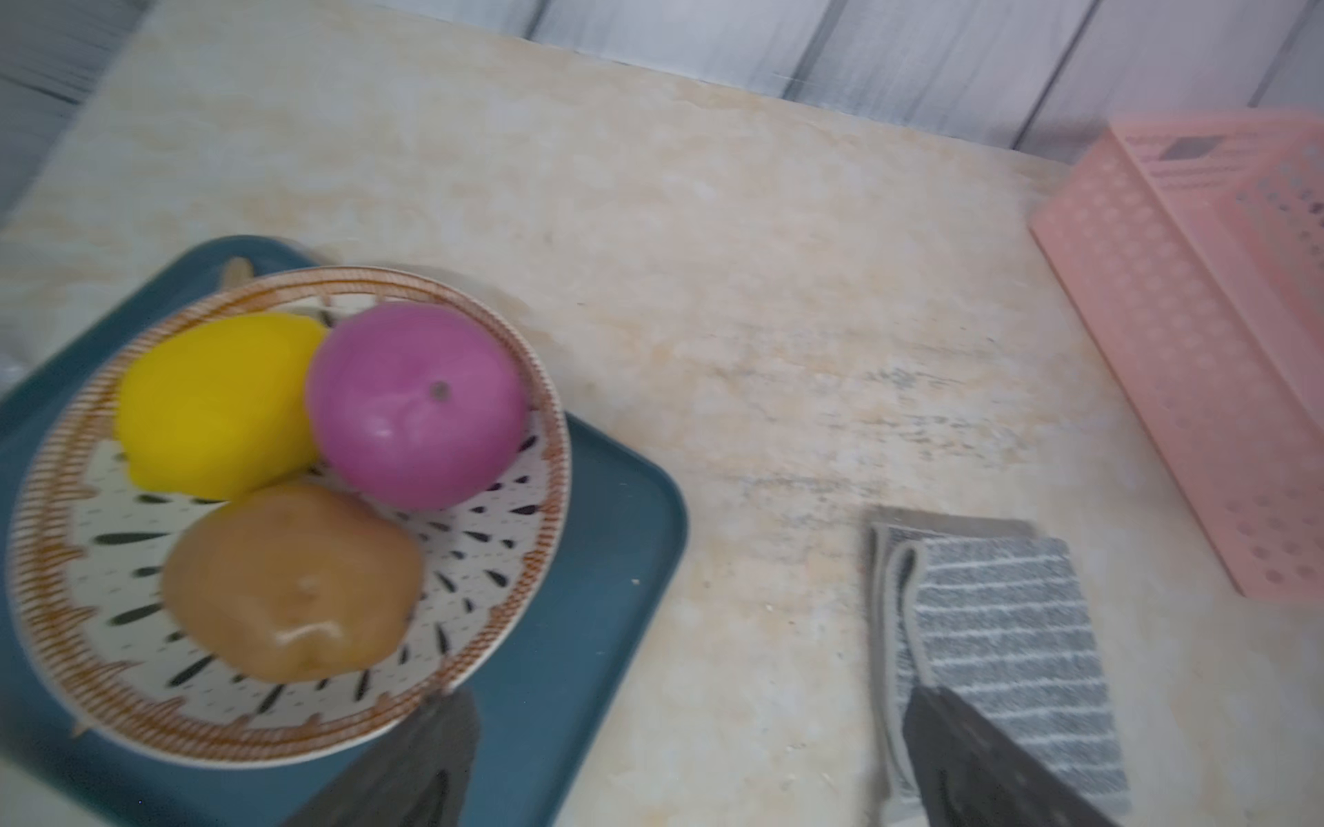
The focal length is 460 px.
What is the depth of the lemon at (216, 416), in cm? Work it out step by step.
Real size ≈ 7.2 cm
Endpoints: (210, 499), (224, 318)
Size in the image = √((224 - 210)² + (499 - 318)²) = 182 px
Distance from the camera = focal length · real size / size in the image = 460 · 7.2 / 182 = 18.2 cm
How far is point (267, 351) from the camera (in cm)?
19.6
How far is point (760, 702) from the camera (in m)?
0.232
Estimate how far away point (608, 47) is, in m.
0.395
